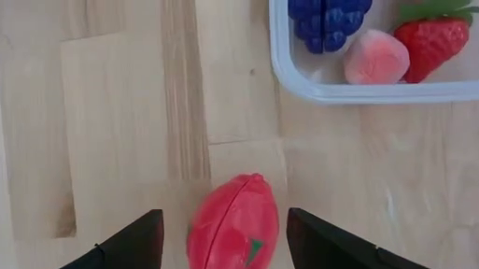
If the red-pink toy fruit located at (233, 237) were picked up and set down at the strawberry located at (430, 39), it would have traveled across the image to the right.
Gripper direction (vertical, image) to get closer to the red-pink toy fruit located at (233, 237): down.
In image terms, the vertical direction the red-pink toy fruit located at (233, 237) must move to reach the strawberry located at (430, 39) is up.
